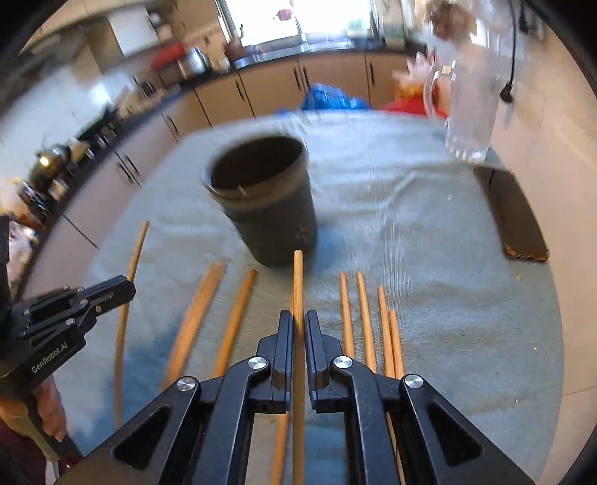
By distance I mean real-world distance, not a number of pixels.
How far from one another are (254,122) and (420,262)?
44.8cm

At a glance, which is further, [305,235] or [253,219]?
[305,235]

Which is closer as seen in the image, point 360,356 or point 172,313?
point 360,356

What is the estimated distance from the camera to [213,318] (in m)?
0.205

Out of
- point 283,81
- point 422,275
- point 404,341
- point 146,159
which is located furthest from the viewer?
point 283,81

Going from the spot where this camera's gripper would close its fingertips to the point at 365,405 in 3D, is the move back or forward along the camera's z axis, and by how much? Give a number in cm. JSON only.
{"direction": "back", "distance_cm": 7.7}

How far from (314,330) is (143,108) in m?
1.578

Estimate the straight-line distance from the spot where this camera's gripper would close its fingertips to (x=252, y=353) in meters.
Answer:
0.076

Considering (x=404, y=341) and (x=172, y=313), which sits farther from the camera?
(x=172, y=313)

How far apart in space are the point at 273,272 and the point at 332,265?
56 millimetres

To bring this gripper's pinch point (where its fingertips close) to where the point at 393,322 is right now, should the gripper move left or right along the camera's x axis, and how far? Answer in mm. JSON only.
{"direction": "right", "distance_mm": 77}

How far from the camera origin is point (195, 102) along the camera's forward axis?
117.4 centimetres

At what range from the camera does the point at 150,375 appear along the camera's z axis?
7.08 inches

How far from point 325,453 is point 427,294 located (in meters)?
0.155

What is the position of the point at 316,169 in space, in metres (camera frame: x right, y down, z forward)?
(0.030, -0.119, 0.295)

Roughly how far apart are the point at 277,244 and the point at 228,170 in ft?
0.248

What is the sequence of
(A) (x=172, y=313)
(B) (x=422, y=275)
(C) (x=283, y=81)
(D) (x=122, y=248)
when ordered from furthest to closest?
(C) (x=283, y=81), (D) (x=122, y=248), (A) (x=172, y=313), (B) (x=422, y=275)

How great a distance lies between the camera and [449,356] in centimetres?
14.0

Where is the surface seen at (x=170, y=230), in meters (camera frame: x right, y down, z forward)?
(-0.178, -0.039, 0.293)

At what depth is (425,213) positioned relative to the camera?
0.724 ft

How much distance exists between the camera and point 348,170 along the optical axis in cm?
28.1

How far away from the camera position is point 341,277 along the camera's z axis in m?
0.200

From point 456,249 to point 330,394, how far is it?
0.670 feet

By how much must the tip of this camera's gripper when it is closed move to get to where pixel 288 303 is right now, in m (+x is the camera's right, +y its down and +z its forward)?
(-0.006, 0.004, 0.070)

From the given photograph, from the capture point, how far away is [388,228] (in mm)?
220

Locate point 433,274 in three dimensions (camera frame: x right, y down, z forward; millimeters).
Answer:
(127, 15, 183)

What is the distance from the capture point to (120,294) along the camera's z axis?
0.146 meters
